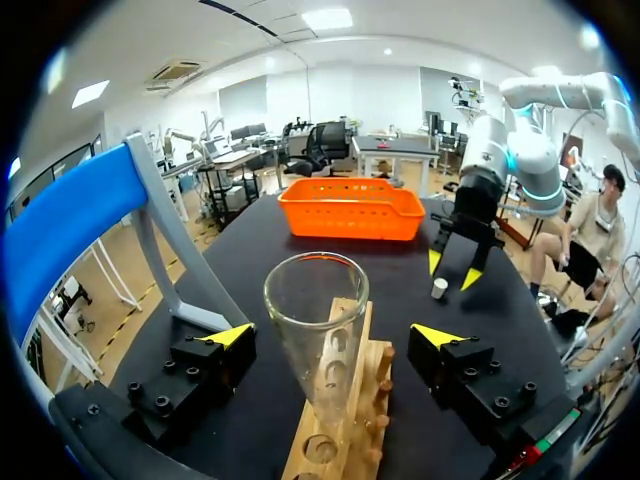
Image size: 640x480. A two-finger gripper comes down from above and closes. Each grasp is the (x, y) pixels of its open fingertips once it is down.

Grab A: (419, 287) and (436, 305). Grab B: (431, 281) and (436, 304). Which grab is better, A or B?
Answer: B

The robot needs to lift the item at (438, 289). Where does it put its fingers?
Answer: [[425, 287], [449, 297]]

